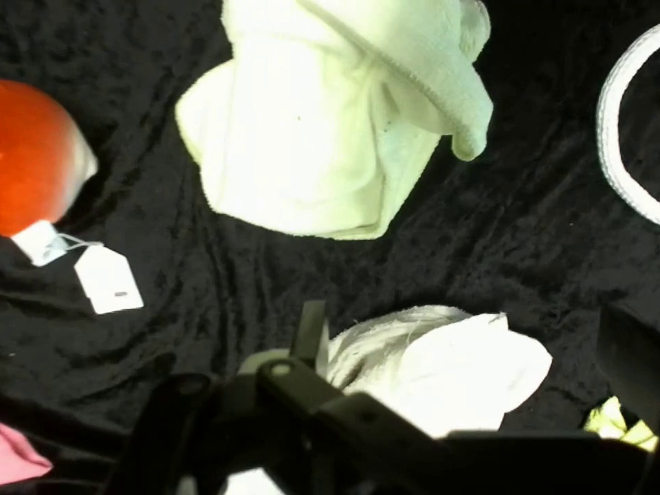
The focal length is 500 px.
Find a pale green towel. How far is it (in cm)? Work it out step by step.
Location: (313, 130)
Edge pixels: (176, 120), (490, 120)
Span in the image = 490 - 176 = 314 px
Real span: about 18.7 cm
Distance = focal length * real span / span in the image = 500 * 18.7 / 314 = 29.8 cm
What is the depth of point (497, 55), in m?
0.329
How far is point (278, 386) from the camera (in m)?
0.108
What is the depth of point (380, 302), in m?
0.383
